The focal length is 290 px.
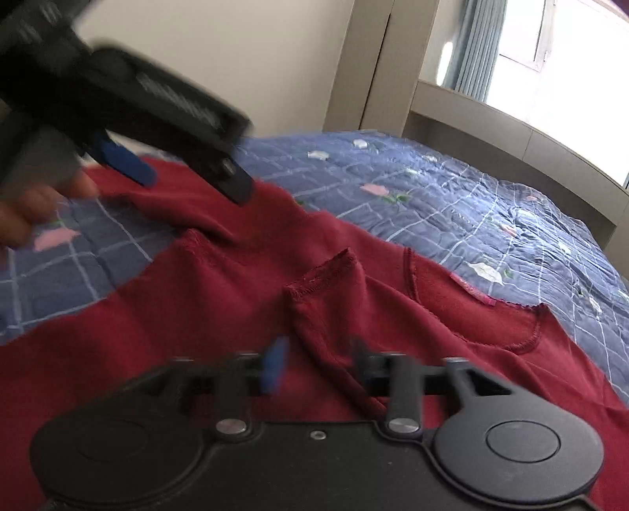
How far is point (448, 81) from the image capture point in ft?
5.044

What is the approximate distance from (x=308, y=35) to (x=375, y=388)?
5.958 feet

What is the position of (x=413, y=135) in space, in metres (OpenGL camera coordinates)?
(0.602, 0.856, -1.657)

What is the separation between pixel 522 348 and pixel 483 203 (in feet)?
1.544

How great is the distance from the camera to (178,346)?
0.445ft

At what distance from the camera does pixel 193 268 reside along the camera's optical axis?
0.183m

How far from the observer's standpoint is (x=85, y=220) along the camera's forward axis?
210mm

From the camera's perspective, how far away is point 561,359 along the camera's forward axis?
7.42 inches

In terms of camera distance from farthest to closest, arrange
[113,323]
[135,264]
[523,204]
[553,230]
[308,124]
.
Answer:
[308,124] > [523,204] > [553,230] > [135,264] > [113,323]

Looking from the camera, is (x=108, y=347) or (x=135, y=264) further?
(x=135, y=264)

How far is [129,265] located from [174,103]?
0.485ft

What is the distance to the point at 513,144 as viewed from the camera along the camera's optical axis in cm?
117.8

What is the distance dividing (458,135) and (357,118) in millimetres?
626

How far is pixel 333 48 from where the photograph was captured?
1.466 metres

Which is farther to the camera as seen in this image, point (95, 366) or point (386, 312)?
point (386, 312)

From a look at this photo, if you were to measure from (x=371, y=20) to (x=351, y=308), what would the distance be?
1889mm

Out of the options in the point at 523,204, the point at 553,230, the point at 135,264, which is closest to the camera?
the point at 135,264

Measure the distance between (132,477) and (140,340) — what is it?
11.5cm

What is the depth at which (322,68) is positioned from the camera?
152.8 centimetres

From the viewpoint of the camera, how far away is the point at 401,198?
0.424 m

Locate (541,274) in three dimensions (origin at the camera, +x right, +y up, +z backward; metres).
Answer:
(0.323, -0.006, -0.336)

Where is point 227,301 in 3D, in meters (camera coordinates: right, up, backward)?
(-0.055, -0.019, -0.171)

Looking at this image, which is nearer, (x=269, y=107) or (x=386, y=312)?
(x=386, y=312)
